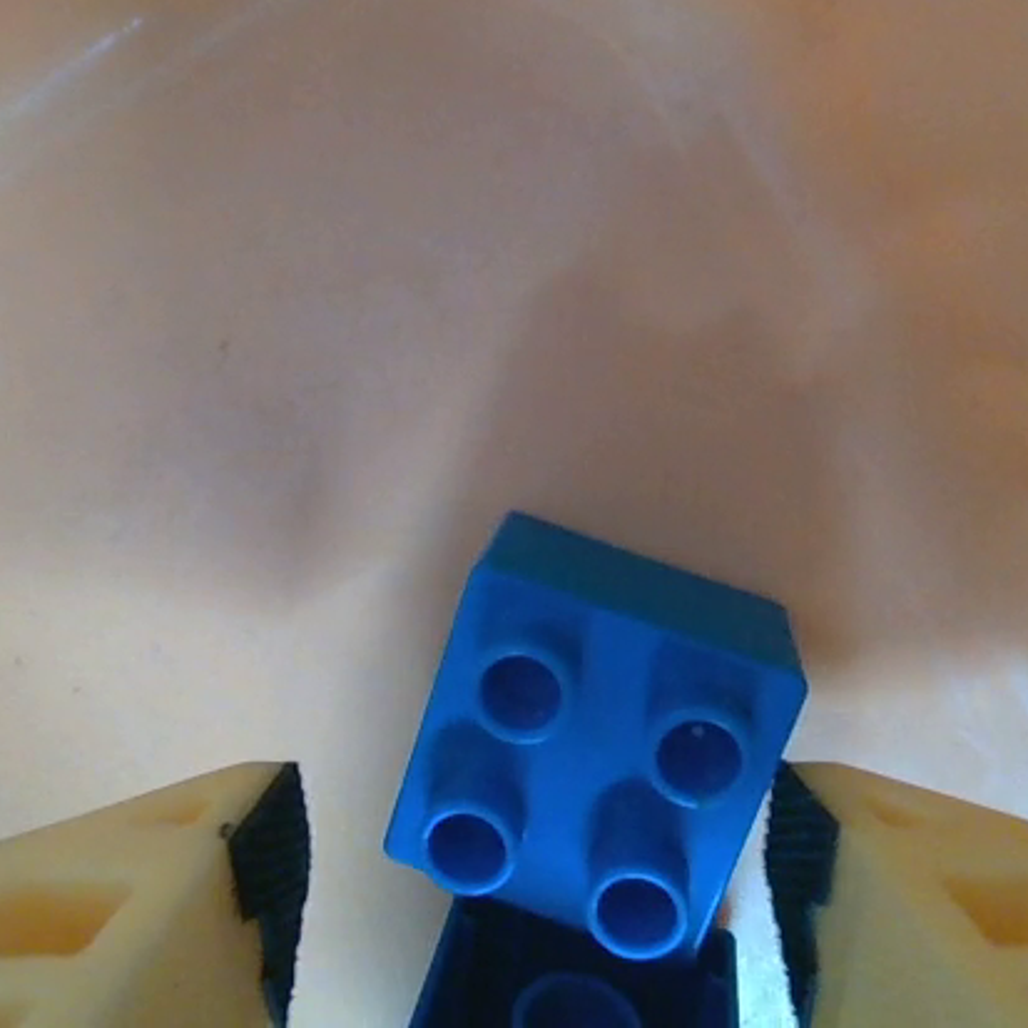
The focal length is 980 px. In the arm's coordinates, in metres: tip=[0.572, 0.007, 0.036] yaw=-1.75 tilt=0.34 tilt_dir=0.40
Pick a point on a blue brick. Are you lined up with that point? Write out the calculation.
Blue brick: pixel (596, 765)
Spot straight below the gripper: (539, 811)
Error right in the image ≈ 0.006 m
Error up in the image ≈ 0.006 m
Image right, in the arm's axes = (cos(yaw), sin(yaw)) = (cos(-1.75), sin(-1.75)) = (-0.178, -0.984)
Image up, in the arm's axes = (-sin(yaw), cos(yaw)) = (0.984, -0.178)
Move = error right · image right + error up · image up = 0.006 · (-0.178, -0.984) + 0.006 · (0.984, -0.178) = (0.005, -0.007) m
New position = tip + move = (0.572, 0.007) + (0.005, -0.007) = (0.577, 0.000) m
Length of the move = √(0.005² + (-0.007)²) = 0.009 m
Lined up (within 0.02 m)? 0.009 < 0.02, so yes
